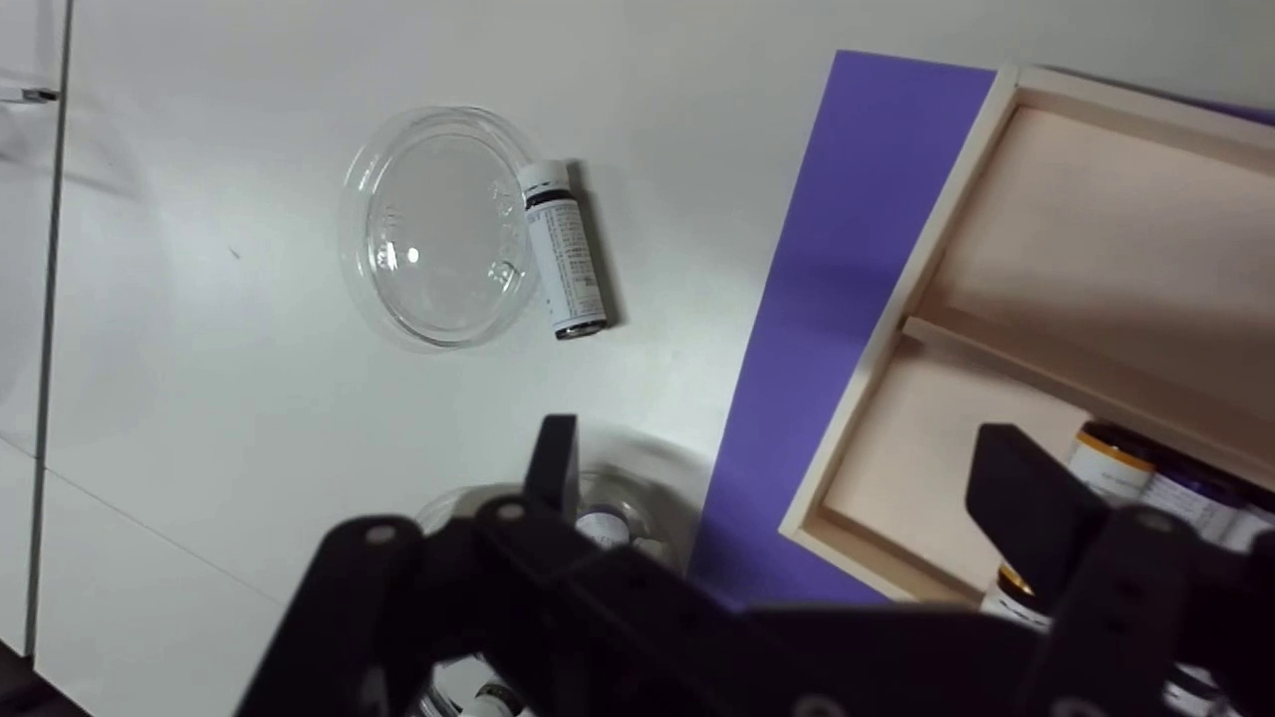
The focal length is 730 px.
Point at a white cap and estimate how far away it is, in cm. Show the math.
Location: (542, 177)
Opposite edges: (519, 181), (567, 172)
Size in pixels = √((567 - 519)² + (181 - 172)²) = 49 px
True size ≈ 2.1 cm
Distance from the camera = focal length · true size / size in pixels = 730 · 2.1 / 49 = 31.3 cm
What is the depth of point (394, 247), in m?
0.386
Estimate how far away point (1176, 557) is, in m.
0.104
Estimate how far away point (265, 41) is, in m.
0.413
